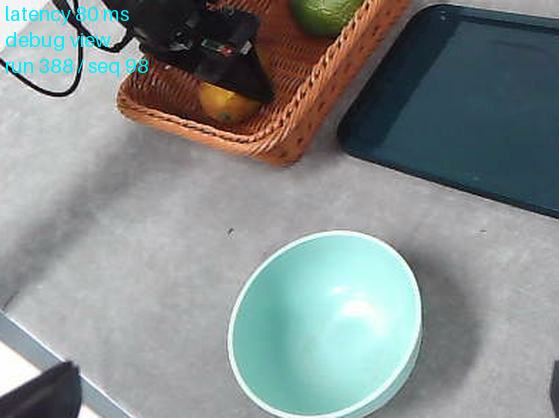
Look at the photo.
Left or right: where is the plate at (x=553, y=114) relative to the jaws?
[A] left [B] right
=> [B] right
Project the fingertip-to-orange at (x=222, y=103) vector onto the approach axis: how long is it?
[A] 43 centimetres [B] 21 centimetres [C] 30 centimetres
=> [A] 43 centimetres
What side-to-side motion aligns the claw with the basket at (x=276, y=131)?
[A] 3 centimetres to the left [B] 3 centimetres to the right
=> [A] 3 centimetres to the left
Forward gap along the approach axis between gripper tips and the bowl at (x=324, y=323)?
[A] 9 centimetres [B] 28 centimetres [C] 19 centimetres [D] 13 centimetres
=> [B] 28 centimetres
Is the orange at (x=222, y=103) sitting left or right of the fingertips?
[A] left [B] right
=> [A] left
